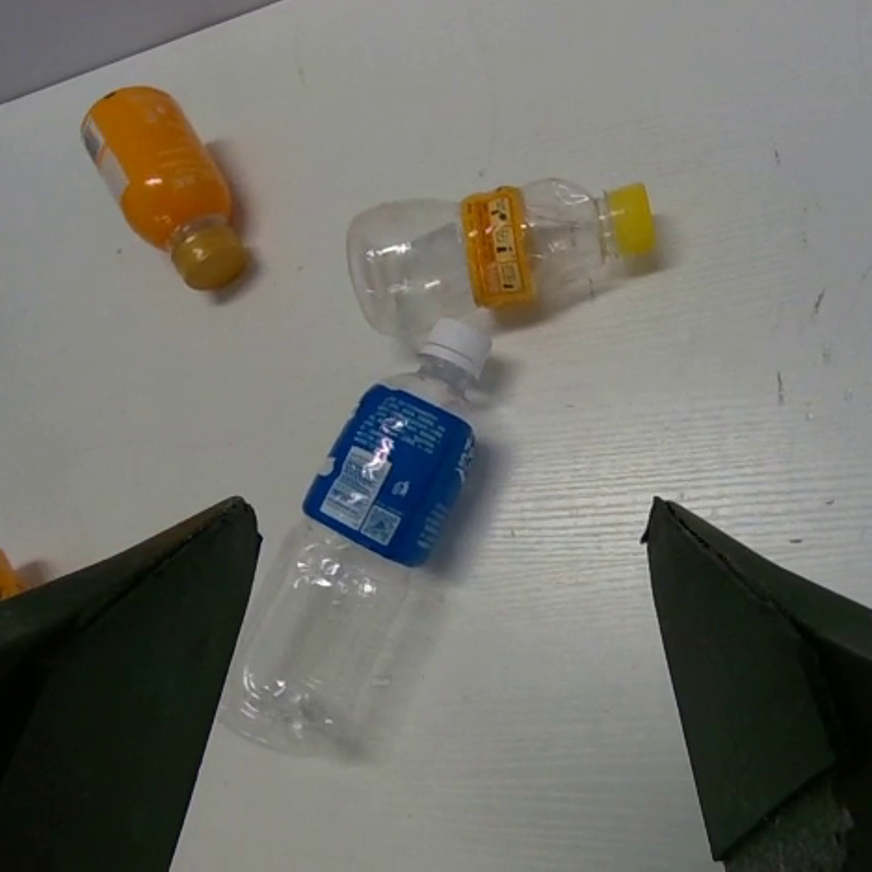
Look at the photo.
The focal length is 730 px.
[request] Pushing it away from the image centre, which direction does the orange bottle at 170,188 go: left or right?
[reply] left
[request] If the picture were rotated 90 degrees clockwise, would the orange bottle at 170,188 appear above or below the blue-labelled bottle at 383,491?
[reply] above
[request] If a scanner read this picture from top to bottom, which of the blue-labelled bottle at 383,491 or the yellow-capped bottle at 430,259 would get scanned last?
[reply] the blue-labelled bottle
